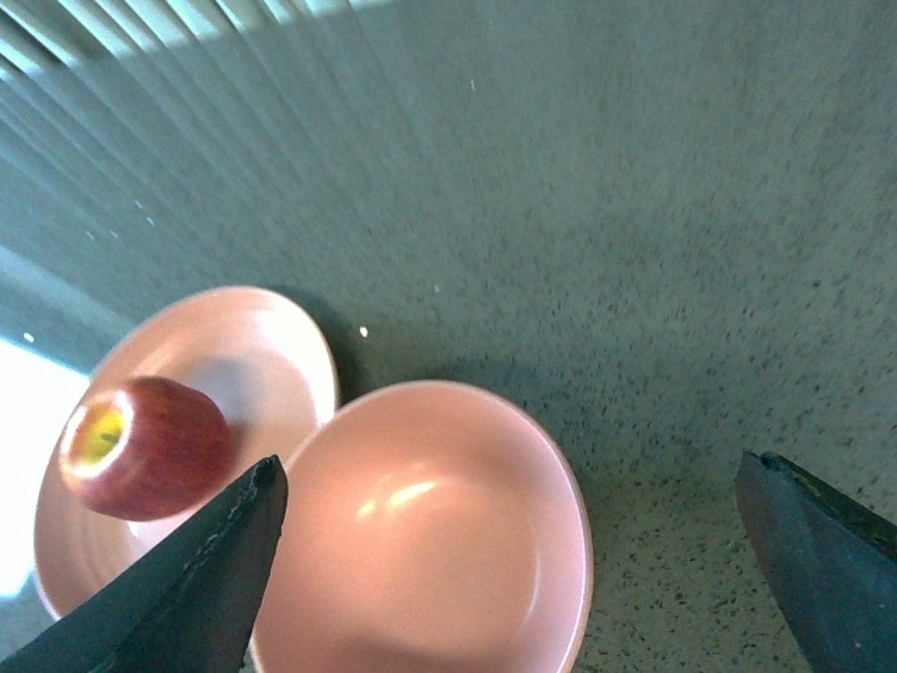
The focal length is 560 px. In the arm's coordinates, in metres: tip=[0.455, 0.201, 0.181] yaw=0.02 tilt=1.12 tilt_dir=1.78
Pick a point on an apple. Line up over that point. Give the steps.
Apple: at (147, 449)
Going straight down, the gripper lands at: (586, 567)
Gap right in the picture ≈ -0.198 m
Gap up in the picture ≈ 0.062 m
Picture right, in the arm's axes = (cos(yaw), sin(yaw)) = (cos(0.02), sin(0.02)) = (1.000, 0.020)
Picture up, in the arm's axes = (-sin(yaw), cos(yaw)) = (-0.020, 1.000)
Move = gap right × picture right + gap up × picture up = -0.198 × (1.000, 0.020) + 0.062 × (-0.020, 1.000) = (-0.199, 0.058) m
Goal = tip + move = (0.455, 0.201) + (-0.199, 0.058) = (0.256, 0.259) m
Length of the move = √((-0.199)² + 0.058²) = 0.207 m
Already lined up (within 0.02 m)? 0.207 ≥ 0.02, so no
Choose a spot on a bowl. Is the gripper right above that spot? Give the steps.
Bowl: at (568, 491)
Going straight down, the gripper lands at: (586, 567)
Gap right in the picture ≈ -0.003 m
Gap up in the picture ≈ 0.025 m
Picture right, in the arm's axes = (cos(yaw), sin(yaw)) = (cos(0.02), sin(0.02)) = (1.000, 0.020)
Picture up, in the arm's axes = (-sin(yaw), cos(yaw)) = (-0.020, 1.000)
Move = gap right × picture right + gap up × picture up = -0.003 × (1.000, 0.020) + 0.025 × (-0.020, 1.000) = (-0.004, 0.025) m
Goal = tip + move = (0.455, 0.201) + (-0.004, 0.025) = (0.451, 0.226) m
Length of the move = √((-0.004)² + 0.025²) = 0.025 m
Lined up (within 0.02 m)? 0.025 ≥ 0.02, so no
